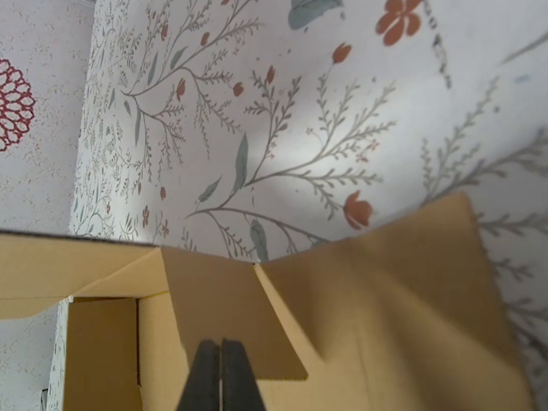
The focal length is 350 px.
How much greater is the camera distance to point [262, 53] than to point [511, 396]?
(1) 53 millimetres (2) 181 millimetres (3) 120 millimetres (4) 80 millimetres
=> (4) 80 millimetres
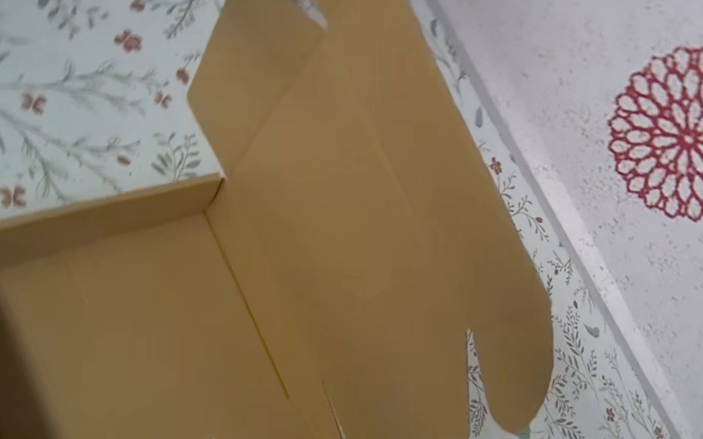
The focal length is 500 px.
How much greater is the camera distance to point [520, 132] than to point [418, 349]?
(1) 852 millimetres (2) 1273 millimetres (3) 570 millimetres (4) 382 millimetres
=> (4) 382 millimetres
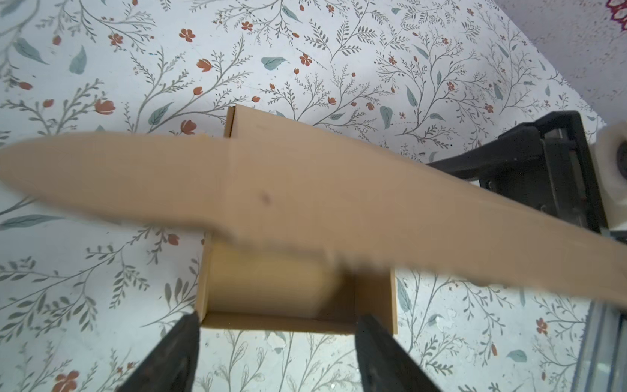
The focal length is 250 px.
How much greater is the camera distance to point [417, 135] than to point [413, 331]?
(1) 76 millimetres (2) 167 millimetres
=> (1) 76 millimetres
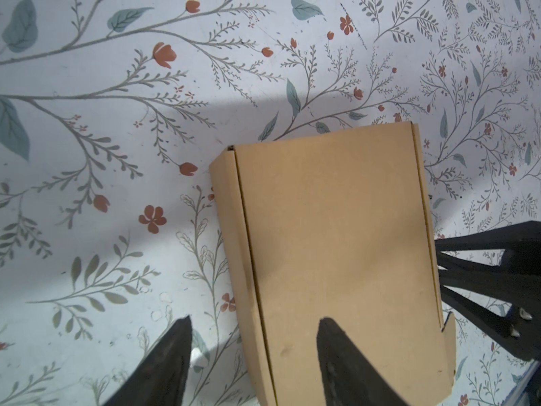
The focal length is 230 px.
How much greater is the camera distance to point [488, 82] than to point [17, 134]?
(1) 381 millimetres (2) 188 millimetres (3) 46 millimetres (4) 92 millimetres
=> (2) 188 millimetres
